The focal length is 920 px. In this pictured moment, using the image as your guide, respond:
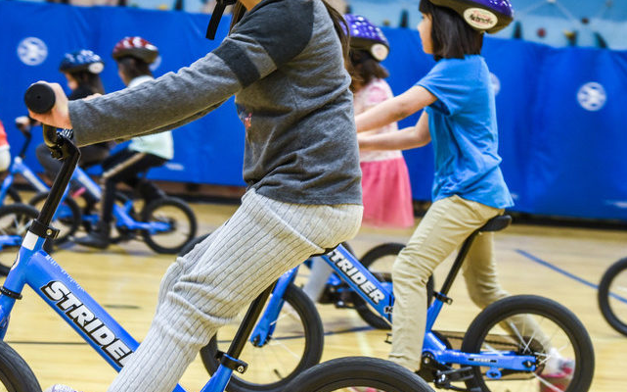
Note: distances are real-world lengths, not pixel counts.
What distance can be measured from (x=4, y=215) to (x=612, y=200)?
23.8 feet

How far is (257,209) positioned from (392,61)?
28.1ft

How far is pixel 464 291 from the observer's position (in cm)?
647

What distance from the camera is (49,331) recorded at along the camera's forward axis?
457cm

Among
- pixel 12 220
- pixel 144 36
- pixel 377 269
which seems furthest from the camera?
pixel 144 36

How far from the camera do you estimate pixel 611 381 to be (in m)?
4.56

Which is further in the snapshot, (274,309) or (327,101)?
(274,309)

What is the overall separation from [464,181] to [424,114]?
0.44m

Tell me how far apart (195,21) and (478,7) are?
7.34 m

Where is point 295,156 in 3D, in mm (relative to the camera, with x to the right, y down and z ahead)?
(-42, -93, 2169)

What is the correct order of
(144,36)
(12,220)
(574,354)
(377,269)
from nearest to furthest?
1. (574,354)
2. (377,269)
3. (12,220)
4. (144,36)

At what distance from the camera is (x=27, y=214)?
6.03 m

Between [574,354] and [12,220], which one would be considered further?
[12,220]

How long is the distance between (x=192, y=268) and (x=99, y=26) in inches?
345

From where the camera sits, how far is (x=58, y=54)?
1039 cm

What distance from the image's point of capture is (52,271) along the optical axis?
2278 mm

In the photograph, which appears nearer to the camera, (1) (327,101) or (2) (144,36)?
(1) (327,101)

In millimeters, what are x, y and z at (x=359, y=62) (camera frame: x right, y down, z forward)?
(251, -733, 5054)

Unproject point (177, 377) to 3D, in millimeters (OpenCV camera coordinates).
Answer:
(-323, 430, 2181)

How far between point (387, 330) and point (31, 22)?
7.04m

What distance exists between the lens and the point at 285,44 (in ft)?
6.80

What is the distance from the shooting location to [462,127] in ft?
11.8

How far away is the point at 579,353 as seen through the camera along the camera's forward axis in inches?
142
